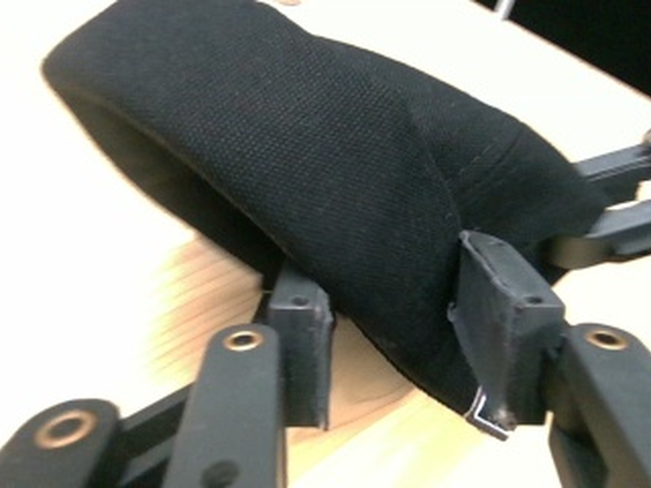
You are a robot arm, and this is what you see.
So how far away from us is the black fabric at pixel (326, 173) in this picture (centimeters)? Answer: 8.9 centimeters
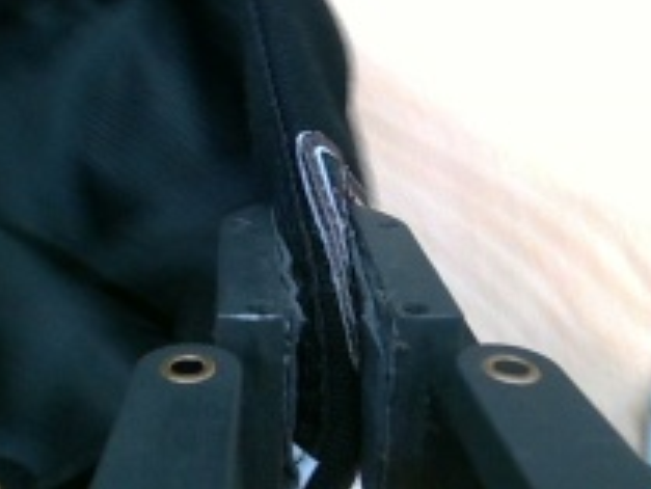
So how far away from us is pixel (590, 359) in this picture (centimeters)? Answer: 18.9 centimeters
